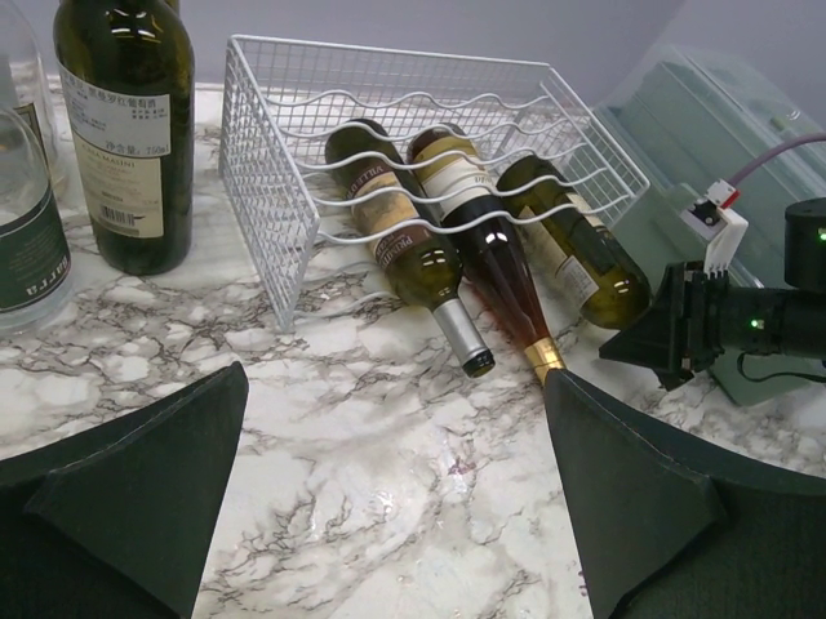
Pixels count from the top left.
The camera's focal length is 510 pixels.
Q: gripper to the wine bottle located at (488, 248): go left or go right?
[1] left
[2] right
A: 2
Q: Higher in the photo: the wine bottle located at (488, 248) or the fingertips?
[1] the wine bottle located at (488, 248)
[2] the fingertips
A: 1
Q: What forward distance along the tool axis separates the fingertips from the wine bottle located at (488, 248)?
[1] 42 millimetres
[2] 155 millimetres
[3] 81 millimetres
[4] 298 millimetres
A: 4
